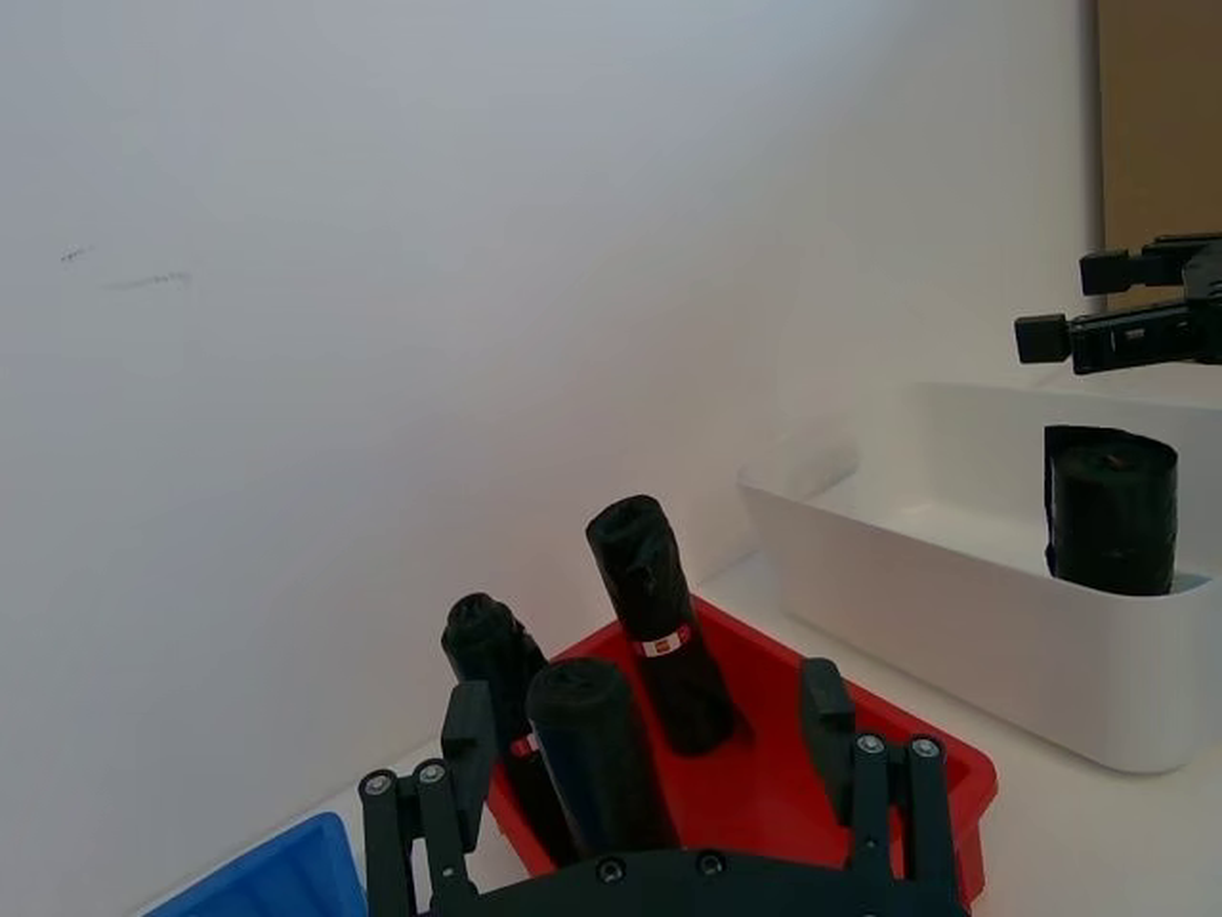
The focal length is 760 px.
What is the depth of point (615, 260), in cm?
54.6
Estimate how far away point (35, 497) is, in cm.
40.4
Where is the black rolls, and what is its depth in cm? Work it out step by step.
Location: (602, 755)
Edge pixels: (550, 775), (646, 743)
Size in the image = √((646 − 550)² + (775 − 743)²) = 101 px
True size ≈ 3.8 cm
Distance = focal length × true size / size in the image = 760 × 3.8 / 101 = 28.6 cm
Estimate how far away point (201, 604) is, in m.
0.453
